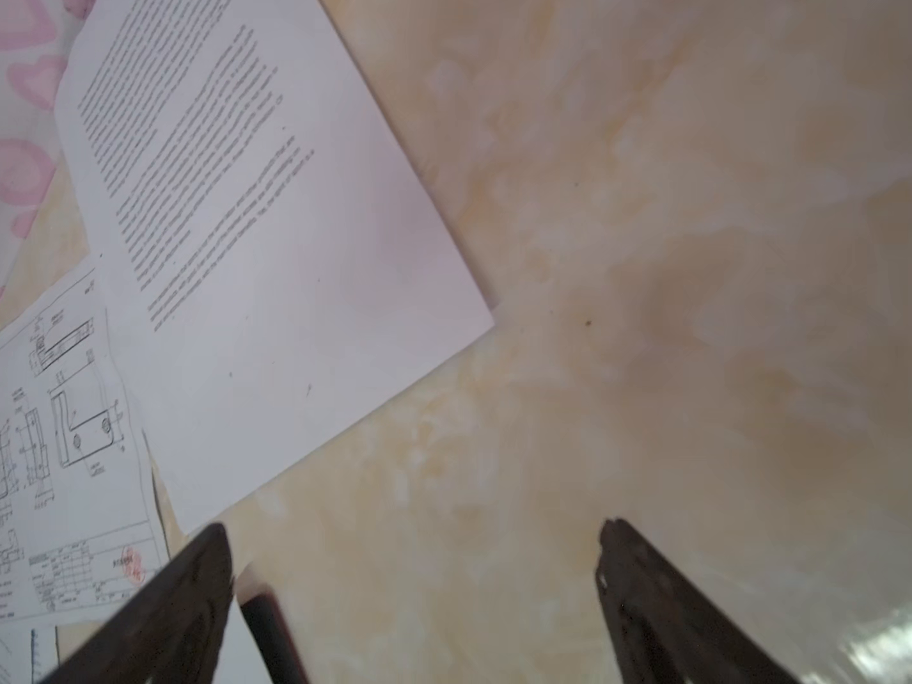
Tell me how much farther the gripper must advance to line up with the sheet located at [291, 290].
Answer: Around 11.3 centimeters forward.
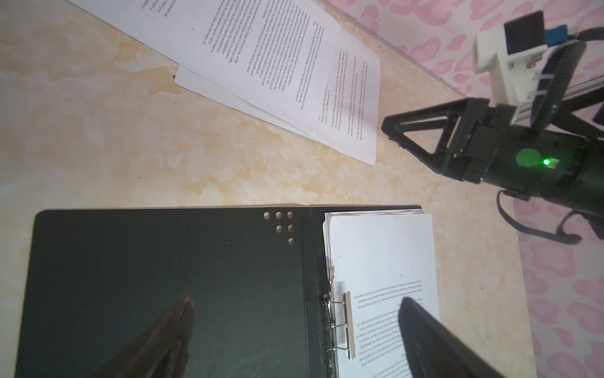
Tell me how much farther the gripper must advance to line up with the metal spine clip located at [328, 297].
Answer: Around 11.8 centimeters forward.
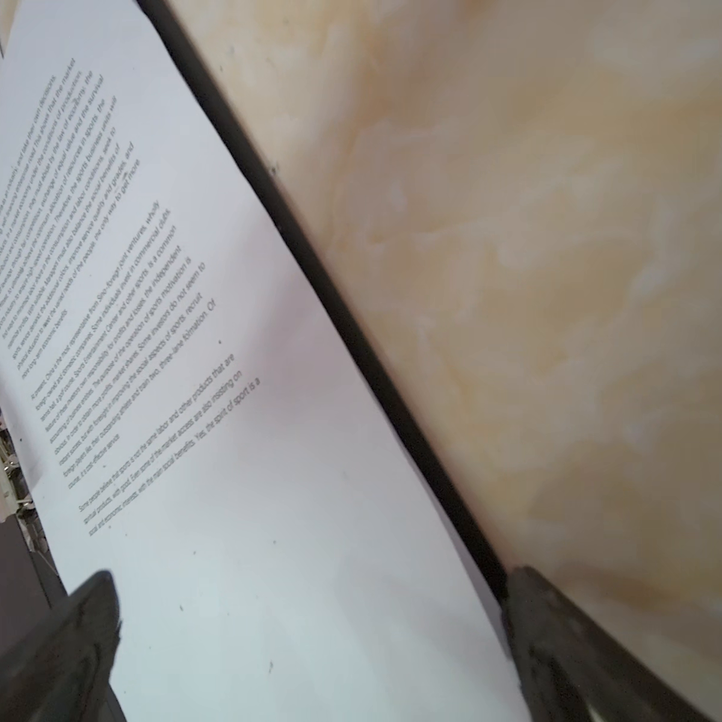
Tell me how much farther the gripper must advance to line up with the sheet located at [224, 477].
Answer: Around 5.7 centimeters forward.
